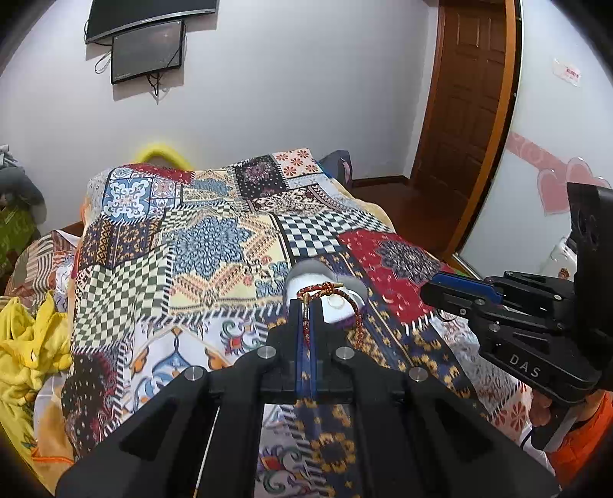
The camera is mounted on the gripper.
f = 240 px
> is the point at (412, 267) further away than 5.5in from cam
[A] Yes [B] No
[A] Yes
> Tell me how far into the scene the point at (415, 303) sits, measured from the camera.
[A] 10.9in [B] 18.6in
[A] 10.9in
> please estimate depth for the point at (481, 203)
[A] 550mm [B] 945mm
[B] 945mm
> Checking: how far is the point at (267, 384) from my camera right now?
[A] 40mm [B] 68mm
[B] 68mm
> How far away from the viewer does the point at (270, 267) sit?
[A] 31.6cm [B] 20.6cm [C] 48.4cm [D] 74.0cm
[A] 31.6cm
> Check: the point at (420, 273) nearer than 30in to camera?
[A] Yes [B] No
[A] Yes
